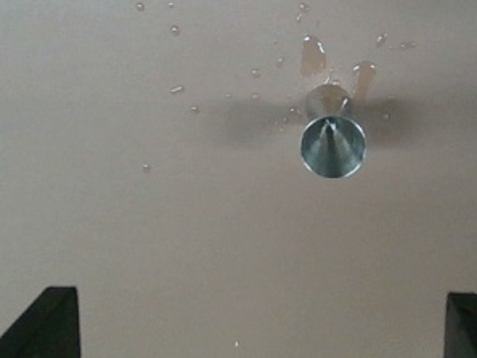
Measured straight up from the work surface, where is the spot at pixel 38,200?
Its height is 0.0 centimeters.
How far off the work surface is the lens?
It's 54.0 centimeters up.
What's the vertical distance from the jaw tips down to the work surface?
The tips are 39.5 centimeters up.
